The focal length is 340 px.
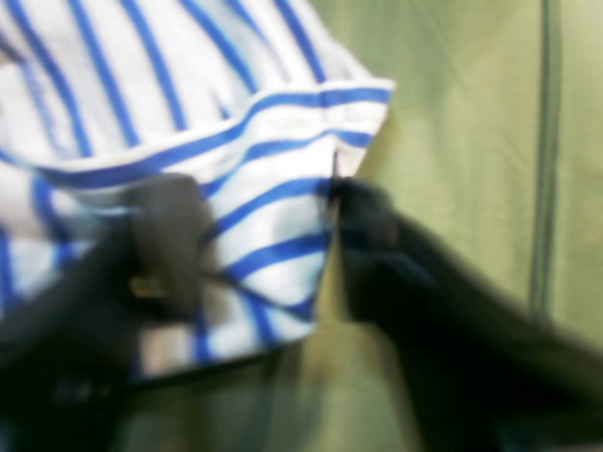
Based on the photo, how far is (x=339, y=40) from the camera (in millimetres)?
137

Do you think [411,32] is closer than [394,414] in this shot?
No

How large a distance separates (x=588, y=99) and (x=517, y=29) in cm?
4.6

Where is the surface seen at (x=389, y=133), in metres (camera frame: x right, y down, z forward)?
(0.033, -0.035, 0.135)

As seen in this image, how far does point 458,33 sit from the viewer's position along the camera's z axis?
0.155 meters

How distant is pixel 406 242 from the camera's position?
0.080m

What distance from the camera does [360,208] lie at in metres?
0.090

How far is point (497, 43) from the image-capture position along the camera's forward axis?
161 millimetres

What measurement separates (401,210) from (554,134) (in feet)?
0.279

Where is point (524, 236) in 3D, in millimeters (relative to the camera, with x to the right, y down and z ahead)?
(87, 4, 145)

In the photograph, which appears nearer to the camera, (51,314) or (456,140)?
(51,314)

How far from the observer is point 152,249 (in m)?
0.082

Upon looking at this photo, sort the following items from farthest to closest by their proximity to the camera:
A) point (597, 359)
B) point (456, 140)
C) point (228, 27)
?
point (456, 140), point (228, 27), point (597, 359)

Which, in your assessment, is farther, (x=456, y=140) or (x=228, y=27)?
(x=456, y=140)

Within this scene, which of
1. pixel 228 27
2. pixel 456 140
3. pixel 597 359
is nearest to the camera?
pixel 597 359

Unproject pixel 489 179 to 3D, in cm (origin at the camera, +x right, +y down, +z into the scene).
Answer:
(7.4, -1.9, 14.5)

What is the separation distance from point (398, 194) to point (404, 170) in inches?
0.40

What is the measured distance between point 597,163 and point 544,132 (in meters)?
0.029

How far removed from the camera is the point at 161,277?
86mm

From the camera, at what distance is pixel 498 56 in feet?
0.522

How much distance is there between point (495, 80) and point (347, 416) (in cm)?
14.8

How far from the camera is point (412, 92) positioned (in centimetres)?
14.2

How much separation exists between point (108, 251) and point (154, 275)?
0.52 inches
